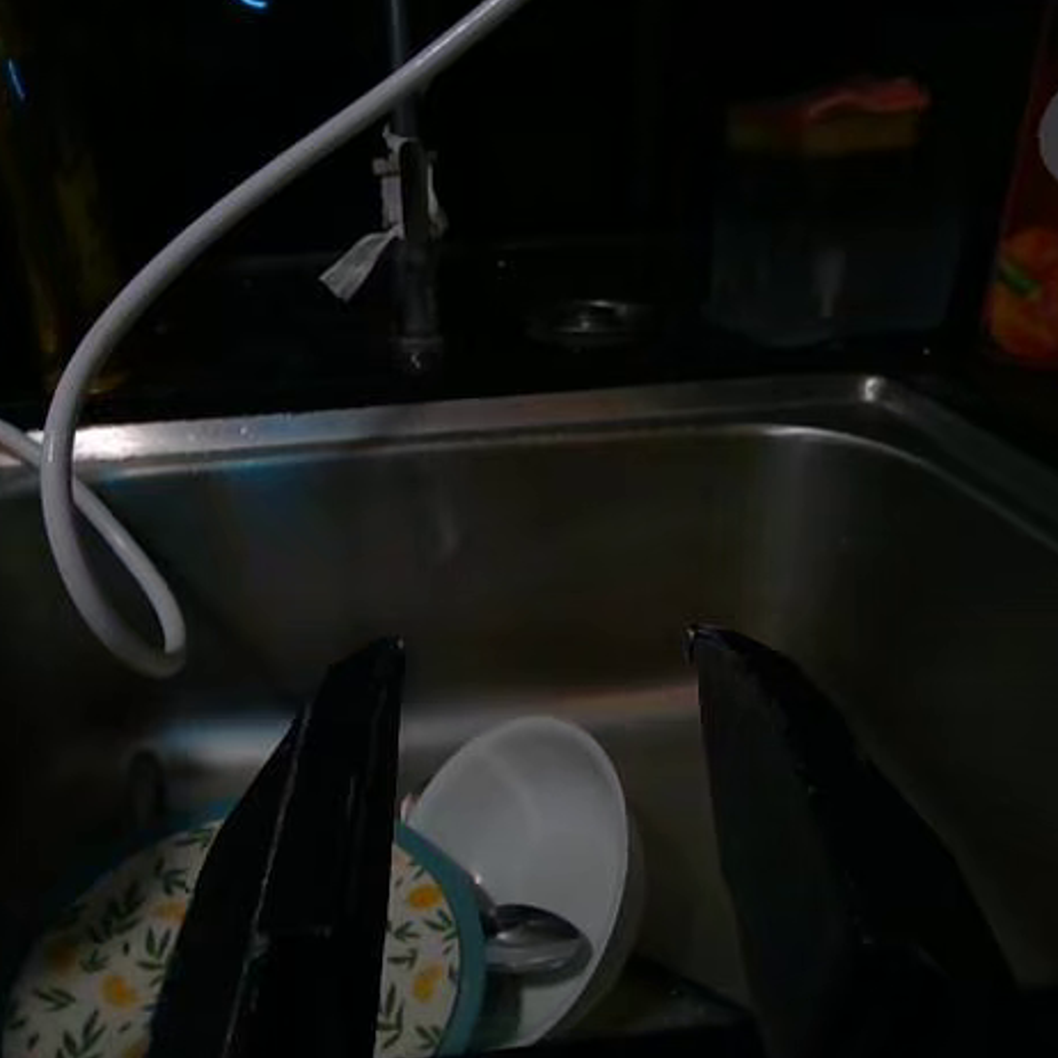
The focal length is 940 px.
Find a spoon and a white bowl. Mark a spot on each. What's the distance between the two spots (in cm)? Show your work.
Spoon: at (532, 942), depth ≈ 43.3 cm
White bowl: at (527, 804), depth ≈ 49.8 cm
Difference in the image plane ≈ 4.5 cm
Depth difference = 49.8 - 43.3 = 6.5 cm
Distance = √(difference in the image plane² + depth difference²) = √(4.5² + 6.5²) = 7.9 cm
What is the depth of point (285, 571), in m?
0.55
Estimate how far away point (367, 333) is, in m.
0.59
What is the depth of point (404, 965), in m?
0.43
